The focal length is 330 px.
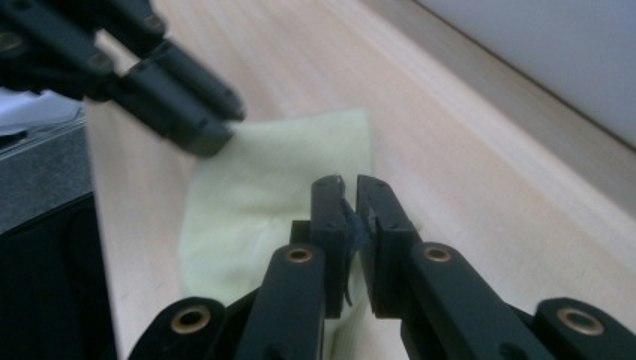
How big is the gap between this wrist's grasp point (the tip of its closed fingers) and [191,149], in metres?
0.06

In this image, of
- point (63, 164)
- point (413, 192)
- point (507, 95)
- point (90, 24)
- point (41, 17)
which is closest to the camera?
point (41, 17)

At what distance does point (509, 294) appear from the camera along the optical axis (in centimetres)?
12.8

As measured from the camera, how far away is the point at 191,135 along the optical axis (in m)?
0.12

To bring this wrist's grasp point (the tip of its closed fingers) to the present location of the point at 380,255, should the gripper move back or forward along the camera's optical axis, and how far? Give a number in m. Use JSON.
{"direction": "back", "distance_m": 0.042}

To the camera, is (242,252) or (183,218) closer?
(242,252)

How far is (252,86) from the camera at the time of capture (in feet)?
0.69

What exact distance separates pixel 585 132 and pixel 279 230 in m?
0.16

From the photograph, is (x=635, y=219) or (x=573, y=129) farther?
(x=573, y=129)

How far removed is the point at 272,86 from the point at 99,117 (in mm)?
111

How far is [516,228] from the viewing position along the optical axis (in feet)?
0.47

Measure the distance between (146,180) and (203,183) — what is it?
0.129 feet

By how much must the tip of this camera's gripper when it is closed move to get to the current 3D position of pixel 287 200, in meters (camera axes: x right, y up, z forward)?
(-0.022, -0.002, 0.031)

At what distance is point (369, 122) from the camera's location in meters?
0.18

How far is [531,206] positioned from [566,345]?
0.12 meters

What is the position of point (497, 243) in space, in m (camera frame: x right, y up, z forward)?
(0.077, -0.028, 0.139)

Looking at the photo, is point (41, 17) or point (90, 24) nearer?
point (41, 17)

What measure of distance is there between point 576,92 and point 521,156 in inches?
1.70

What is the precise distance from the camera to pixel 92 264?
0.25m

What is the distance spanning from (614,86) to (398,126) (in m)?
0.10

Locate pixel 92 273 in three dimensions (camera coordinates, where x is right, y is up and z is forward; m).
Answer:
(-0.169, -0.071, 0.243)

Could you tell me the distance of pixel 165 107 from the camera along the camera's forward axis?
0.376 ft

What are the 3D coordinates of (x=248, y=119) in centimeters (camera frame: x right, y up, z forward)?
(-4.1, 3.6, 19.4)

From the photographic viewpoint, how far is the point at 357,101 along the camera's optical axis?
0.637 feet

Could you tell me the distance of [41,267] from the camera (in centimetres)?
23.6

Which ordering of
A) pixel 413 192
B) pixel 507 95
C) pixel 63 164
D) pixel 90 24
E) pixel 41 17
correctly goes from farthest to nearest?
pixel 63 164 → pixel 507 95 → pixel 413 192 → pixel 90 24 → pixel 41 17

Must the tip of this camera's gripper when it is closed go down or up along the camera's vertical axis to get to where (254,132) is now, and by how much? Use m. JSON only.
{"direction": "up", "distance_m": 0.029}
